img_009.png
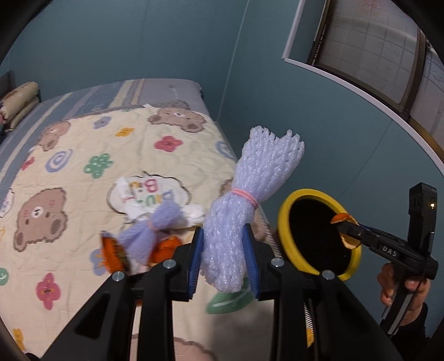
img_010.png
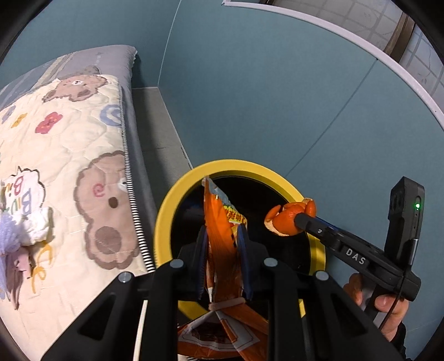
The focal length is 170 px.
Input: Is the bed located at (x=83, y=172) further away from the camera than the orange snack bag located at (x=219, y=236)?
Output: Yes.
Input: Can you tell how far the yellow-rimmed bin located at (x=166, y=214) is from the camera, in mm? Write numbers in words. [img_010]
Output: One hundred ninety-five millimetres.
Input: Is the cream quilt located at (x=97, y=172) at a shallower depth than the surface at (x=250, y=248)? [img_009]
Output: No.
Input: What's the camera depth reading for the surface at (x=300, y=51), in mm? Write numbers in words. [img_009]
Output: Six hundred fifty-four millimetres.
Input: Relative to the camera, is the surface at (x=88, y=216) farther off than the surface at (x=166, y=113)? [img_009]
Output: No.
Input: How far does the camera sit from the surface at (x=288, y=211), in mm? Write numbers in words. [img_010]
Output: Two hundred four millimetres.
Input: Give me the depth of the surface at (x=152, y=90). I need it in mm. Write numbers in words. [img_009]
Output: Nine hundred sixty-one millimetres.
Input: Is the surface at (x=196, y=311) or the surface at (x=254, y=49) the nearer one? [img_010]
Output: The surface at (x=196, y=311).
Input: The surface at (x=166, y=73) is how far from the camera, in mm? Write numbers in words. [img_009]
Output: One thousand two hundred forty-three millimetres.
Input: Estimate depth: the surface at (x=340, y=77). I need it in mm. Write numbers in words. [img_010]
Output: Two hundred thirty millimetres.
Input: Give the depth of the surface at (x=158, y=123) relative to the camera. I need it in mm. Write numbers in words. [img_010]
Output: One thousand seventy-three millimetres.
